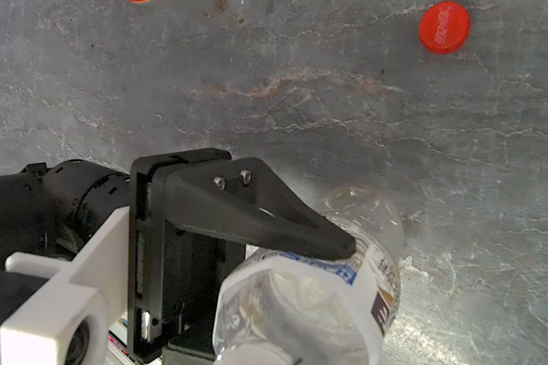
If they were exactly equal in size, which would fill more of the frame: the shorter bottle near (338, 316) or the red cap near (444, 26)?
the shorter bottle
For a time-of-flight sensor at the lens, would the red cap near (444, 26) or the shorter bottle near (338, 316) return its echo earlier? Answer the red cap near (444, 26) or the shorter bottle near (338, 316).
the shorter bottle
With a horizontal ruler's zero at the left edge of the photo, which has the smaller reading, the red cap near (444, 26) or the shorter bottle near (338, 316)?
the shorter bottle
If objects in the photo were listed from top to bottom, which of the shorter bottle near (338, 316) or the red cap near (444, 26) would come later?
the shorter bottle
Using the usual image convention with the origin at the top-left corner, which has a smaller row index: the red cap near (444, 26) or the shorter bottle near (338, 316)?
the red cap
Would pushing the shorter bottle near (338, 316) to the left, as seen from the camera, move it toward the red cap near (444, 26)?
no
